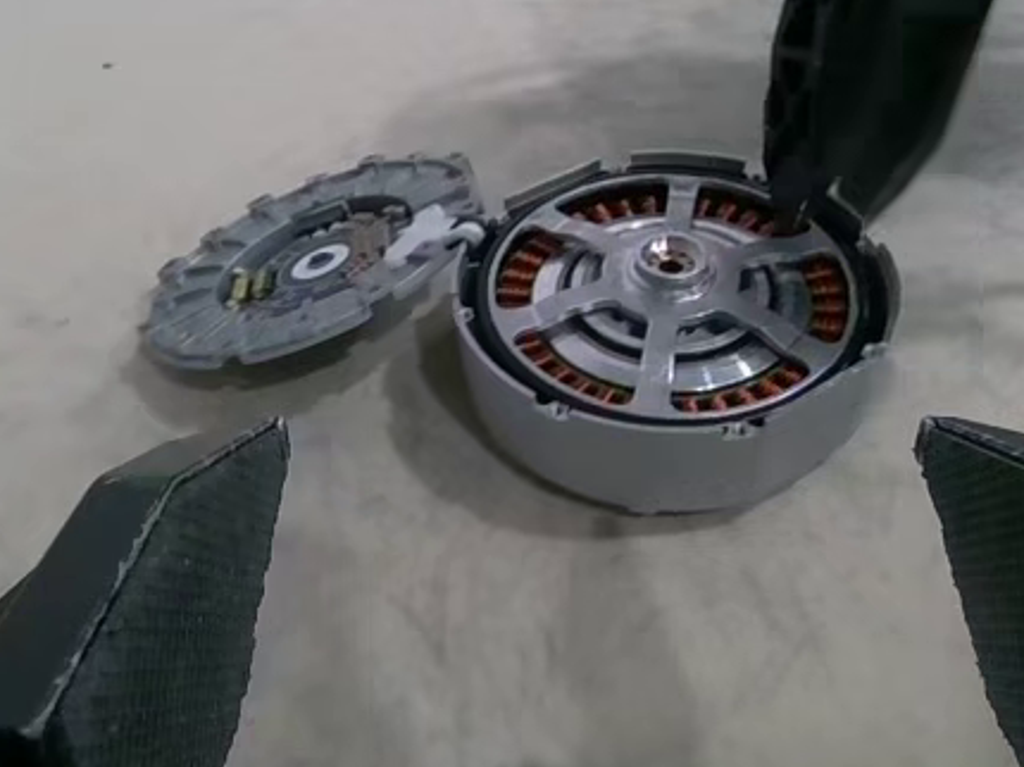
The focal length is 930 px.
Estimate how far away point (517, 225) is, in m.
0.188
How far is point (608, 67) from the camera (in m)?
0.287
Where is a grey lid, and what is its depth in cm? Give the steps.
Position in the image: (291, 277)
Edge pixels: (140, 328), (476, 200)
Size in the image = √((476 − 140)² + (328 − 200)²) = 360 px
Actual size ≈ 7.6 cm
Distance from the camera = focal length × actual size ÷ size in the image = 930 × 7.6 ÷ 360 = 19.6 cm
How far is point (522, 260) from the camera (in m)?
0.183
